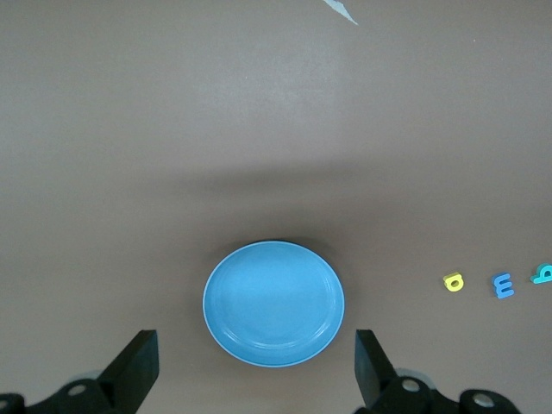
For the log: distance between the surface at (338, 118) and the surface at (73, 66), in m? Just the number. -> 0.338
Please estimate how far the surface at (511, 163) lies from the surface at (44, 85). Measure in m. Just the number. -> 0.614
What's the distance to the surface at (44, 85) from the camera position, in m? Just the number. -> 0.419
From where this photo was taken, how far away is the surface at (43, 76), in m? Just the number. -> 0.416
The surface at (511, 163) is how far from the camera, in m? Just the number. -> 0.443
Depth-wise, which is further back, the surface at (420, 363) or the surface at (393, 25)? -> surface at (420, 363)
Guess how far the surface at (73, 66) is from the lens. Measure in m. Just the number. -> 0.413
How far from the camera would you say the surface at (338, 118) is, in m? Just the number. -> 0.429
